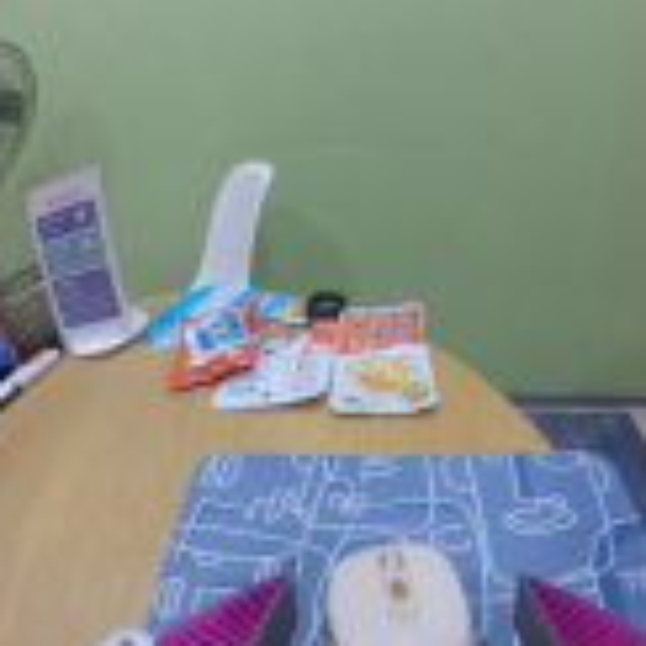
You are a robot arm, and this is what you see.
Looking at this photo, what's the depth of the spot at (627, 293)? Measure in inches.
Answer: 47.3 in
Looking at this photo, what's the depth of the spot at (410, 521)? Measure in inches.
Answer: 10.0 in
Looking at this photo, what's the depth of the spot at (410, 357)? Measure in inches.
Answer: 16.0 in
